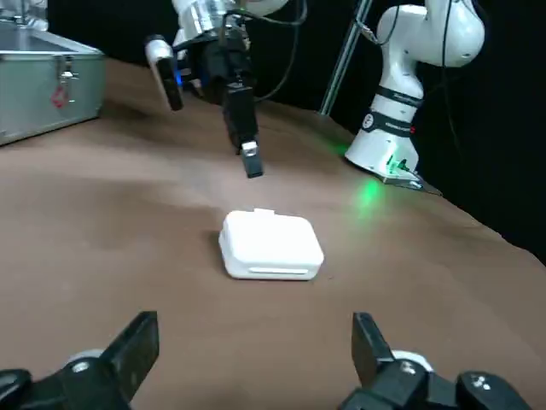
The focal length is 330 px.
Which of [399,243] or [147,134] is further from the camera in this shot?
[147,134]

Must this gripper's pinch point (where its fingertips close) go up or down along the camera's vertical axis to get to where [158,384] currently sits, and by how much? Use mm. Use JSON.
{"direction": "down", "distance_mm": 72}

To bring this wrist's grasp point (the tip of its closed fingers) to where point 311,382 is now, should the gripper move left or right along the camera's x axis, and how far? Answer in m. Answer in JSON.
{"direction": "right", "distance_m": 0.039}

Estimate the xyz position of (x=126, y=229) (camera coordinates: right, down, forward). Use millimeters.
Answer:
(-166, 22, 370)

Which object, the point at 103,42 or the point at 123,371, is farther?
the point at 103,42

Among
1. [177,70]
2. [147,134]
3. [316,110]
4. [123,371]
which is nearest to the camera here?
[123,371]

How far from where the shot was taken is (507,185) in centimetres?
73.8

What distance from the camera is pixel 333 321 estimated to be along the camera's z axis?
13.41 inches

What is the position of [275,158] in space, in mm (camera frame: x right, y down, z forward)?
(1, -115, 743)

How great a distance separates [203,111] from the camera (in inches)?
35.95

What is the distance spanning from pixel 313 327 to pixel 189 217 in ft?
0.693

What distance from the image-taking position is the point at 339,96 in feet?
4.750

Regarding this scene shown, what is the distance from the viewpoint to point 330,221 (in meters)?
0.546

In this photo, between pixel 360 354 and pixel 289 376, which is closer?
pixel 360 354

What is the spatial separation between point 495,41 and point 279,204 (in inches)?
25.64

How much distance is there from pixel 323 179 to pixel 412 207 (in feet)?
0.690

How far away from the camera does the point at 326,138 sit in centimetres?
107.1

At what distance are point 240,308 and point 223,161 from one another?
378mm

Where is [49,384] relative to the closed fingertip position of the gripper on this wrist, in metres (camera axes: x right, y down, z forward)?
(-0.057, 0.000, -0.061)

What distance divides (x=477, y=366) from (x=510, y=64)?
0.688 metres

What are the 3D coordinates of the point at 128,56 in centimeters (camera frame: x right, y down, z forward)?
(-52.4, -54.8, 117.8)

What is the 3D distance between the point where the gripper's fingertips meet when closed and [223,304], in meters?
0.169

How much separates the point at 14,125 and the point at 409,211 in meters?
0.698

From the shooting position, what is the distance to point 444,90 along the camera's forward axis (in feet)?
2.710

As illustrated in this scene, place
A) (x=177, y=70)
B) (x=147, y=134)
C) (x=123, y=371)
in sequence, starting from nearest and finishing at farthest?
1. (x=123, y=371)
2. (x=177, y=70)
3. (x=147, y=134)

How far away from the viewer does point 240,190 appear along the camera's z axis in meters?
0.547

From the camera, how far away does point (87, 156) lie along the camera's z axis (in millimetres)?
489
